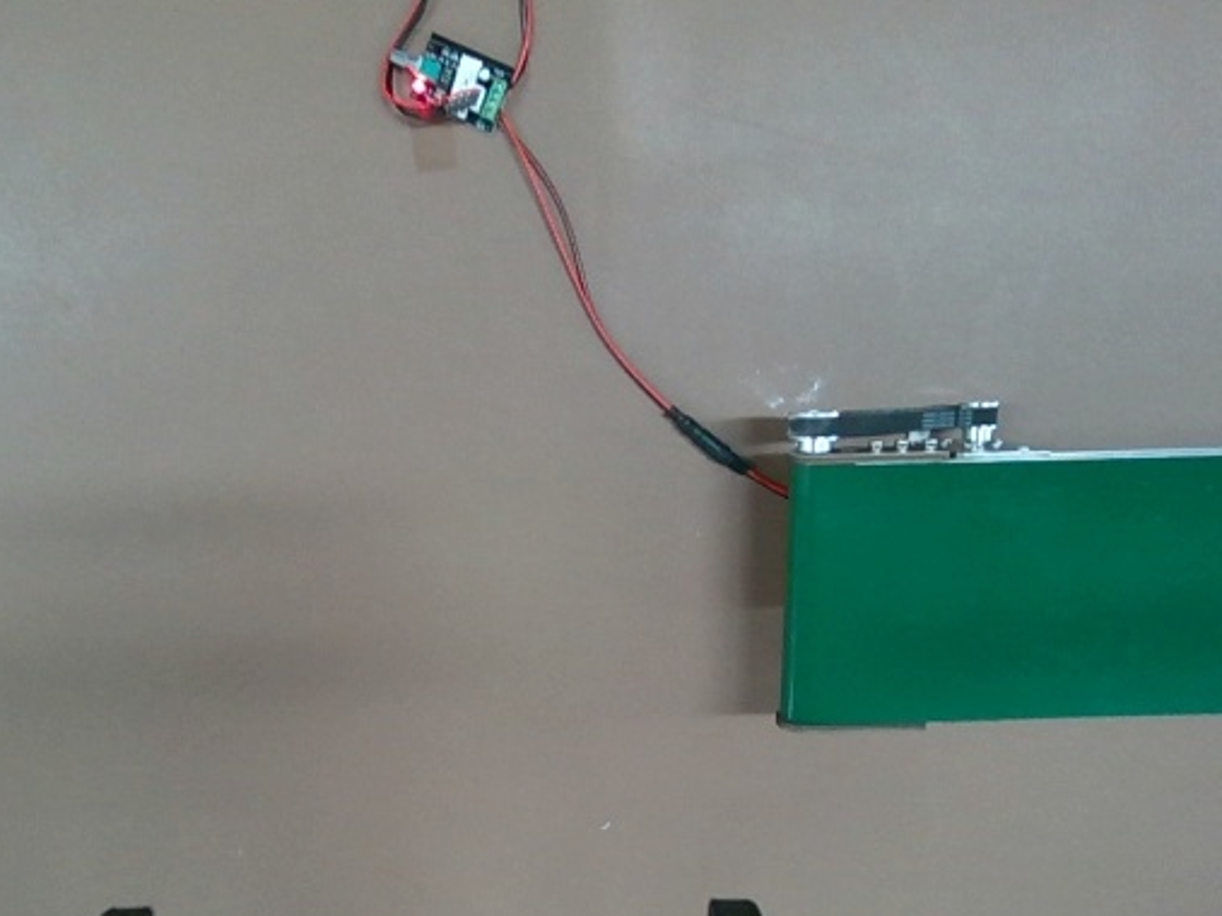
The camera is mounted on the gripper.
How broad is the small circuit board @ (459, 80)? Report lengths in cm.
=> about 3.4 centimeters
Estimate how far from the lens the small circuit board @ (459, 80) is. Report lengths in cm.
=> about 50.2 centimeters
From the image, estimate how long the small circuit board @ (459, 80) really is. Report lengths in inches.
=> about 2.1 inches
